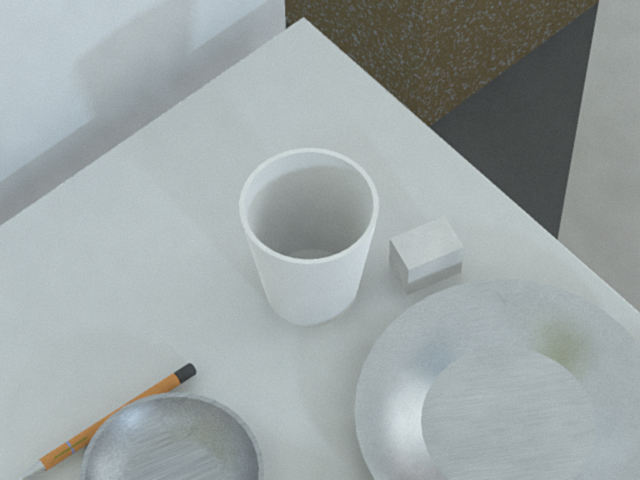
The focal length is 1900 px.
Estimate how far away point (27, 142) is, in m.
1.233
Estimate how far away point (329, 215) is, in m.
1.167
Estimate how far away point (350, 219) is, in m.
1.156
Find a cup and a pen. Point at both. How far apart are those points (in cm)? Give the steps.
Cup: at (309, 224), depth ~ 117.7 cm
Pen: at (91, 430), depth ~ 112.3 cm
Gap in the image plane ~ 17.7 cm
Depth gap = 117.7 - 112.3 = 5.4 cm
Straight-line distance = sqrt(gap in the image plane**2 + depth gap**2) = sqrt(17.7**2 + 5.4**2) = 18.5 cm
